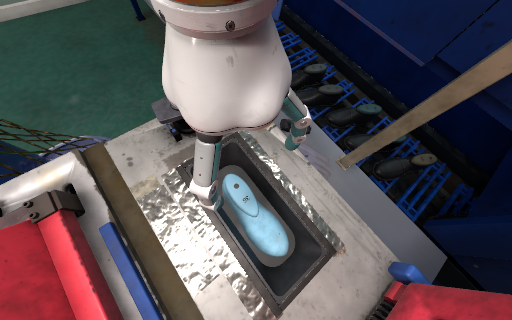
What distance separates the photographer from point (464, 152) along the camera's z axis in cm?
83.2

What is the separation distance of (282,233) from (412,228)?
0.437 metres

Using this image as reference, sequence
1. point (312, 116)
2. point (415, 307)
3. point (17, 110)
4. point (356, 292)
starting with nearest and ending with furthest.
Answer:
point (415, 307)
point (356, 292)
point (312, 116)
point (17, 110)

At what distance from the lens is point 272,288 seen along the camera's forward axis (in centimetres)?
36.3

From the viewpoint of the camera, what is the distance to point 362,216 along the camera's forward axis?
0.547 meters

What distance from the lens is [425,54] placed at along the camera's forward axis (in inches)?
13.96

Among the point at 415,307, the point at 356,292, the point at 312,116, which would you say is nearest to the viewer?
the point at 415,307

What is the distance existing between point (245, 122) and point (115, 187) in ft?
1.443

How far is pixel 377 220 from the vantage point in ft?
1.798

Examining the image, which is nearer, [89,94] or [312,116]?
[312,116]

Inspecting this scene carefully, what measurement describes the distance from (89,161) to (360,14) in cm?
70.9

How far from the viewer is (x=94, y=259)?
0.332m

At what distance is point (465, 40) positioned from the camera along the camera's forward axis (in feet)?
1.003

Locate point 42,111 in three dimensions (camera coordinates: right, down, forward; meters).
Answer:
(-1.691, -0.384, 1.421)

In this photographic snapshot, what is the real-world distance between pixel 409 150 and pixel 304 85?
0.569m

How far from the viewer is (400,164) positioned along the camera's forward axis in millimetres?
718

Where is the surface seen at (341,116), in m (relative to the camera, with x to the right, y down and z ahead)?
(0.378, -0.192, 0.792)

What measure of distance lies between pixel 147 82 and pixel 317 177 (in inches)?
71.28

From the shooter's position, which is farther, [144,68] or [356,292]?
[144,68]

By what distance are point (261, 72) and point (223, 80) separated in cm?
2.1

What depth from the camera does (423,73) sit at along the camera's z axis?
79.3 centimetres

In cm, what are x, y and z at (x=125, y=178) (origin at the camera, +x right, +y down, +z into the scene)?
(-29.5, 4.2, 40.6)
